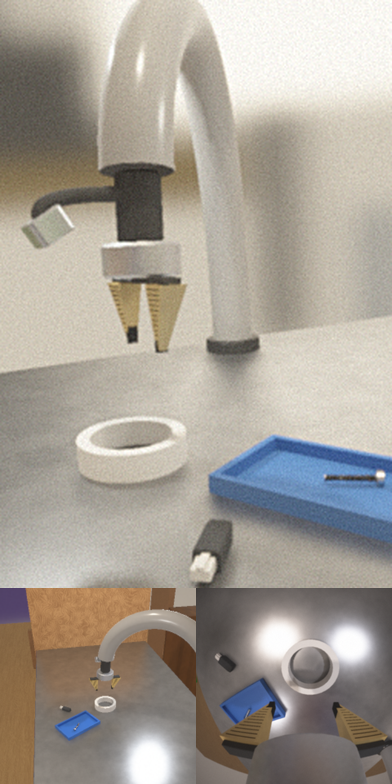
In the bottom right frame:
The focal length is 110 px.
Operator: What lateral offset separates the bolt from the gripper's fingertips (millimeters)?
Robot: 139mm to the left
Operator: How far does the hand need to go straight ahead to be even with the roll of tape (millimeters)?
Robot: approximately 88mm
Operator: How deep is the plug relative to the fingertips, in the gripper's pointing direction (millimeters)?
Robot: approximately 97mm
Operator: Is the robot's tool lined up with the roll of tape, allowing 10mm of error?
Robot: nope
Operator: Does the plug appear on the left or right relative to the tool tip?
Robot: left
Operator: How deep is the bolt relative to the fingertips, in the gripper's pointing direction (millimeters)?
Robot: approximately 94mm
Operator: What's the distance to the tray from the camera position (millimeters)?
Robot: approximately 247mm
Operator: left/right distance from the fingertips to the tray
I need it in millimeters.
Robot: 124mm to the left
